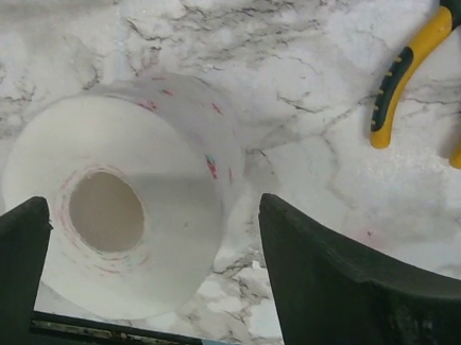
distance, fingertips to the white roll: 37 mm.
